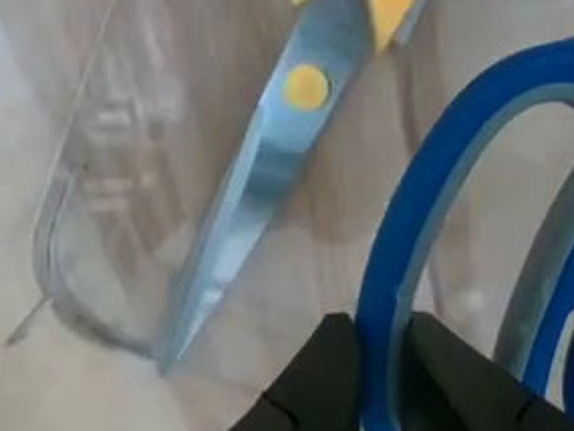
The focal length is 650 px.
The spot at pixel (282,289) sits 17.4 cm from the camera.
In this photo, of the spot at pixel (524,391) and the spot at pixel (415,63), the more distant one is the spot at pixel (415,63).
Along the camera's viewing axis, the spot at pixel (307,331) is 17.8 cm out.
